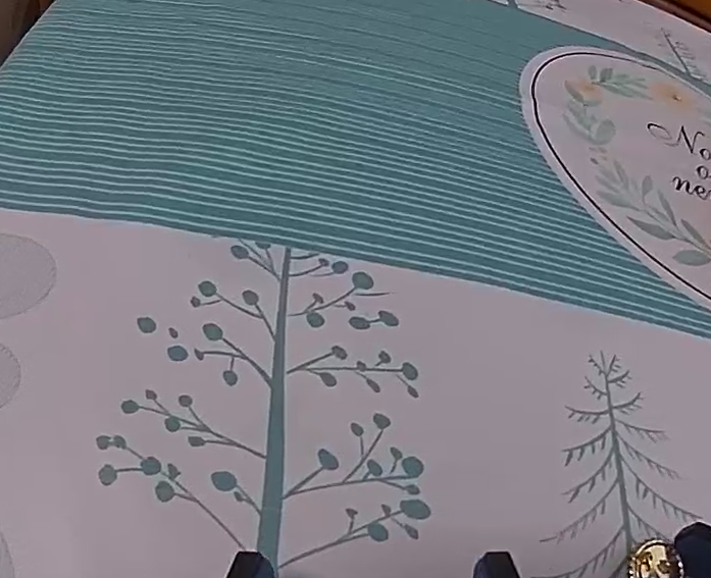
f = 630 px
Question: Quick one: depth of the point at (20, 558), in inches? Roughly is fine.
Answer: 5 inches.

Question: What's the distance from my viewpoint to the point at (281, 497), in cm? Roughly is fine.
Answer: 15 centimeters.

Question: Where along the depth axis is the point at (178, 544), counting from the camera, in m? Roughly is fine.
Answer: 0.13 meters.

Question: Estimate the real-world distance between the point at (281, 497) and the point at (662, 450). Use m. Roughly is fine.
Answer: 0.12 meters.

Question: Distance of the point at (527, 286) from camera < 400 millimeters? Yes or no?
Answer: Yes.

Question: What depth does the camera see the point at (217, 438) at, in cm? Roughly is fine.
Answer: 15 centimeters.

